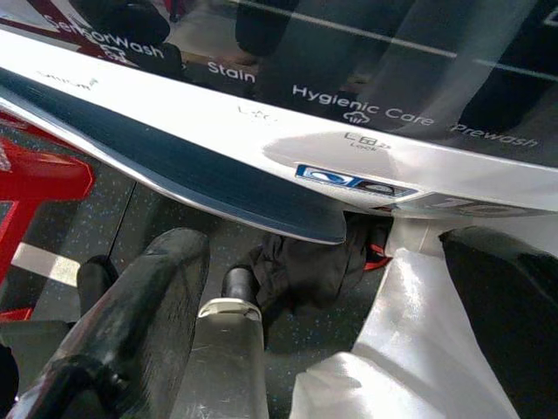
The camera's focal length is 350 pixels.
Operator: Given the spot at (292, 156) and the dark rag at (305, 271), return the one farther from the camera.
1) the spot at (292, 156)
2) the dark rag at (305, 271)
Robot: 2
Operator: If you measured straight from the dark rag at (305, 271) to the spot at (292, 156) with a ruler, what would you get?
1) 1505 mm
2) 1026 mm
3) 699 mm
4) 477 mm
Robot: 4
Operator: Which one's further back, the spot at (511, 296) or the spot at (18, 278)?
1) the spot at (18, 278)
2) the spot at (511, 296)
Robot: 1
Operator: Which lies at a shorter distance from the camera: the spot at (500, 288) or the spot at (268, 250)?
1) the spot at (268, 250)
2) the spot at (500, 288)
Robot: 2
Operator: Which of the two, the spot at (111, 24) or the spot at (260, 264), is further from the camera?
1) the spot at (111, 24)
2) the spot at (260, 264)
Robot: 2
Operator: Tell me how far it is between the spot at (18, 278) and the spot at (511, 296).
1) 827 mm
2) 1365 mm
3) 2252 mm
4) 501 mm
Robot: 1
